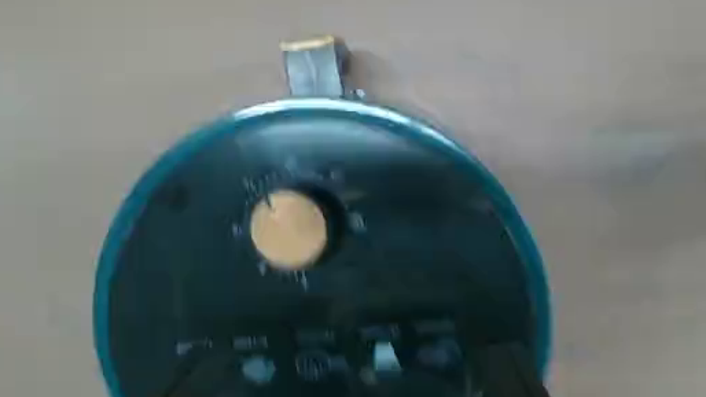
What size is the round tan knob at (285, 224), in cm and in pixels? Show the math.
Physical size ≈ 3.2 cm
Edge pixels: (270, 193), (306, 265)
Apparent size = √((306 - 270)² + (265 - 193)²) = 80 px
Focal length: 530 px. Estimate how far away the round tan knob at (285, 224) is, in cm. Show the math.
Depth = focal length × physical size / apparent size = 530 × 3.2 / 80 = 21.2 cm
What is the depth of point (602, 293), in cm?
49.7
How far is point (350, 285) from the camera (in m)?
0.233
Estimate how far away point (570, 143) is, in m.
0.480
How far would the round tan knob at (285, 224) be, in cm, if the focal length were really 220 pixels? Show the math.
Depth = focal length × physical size / apparent size = 220 × 3.2 / 80 = 8.8 cm
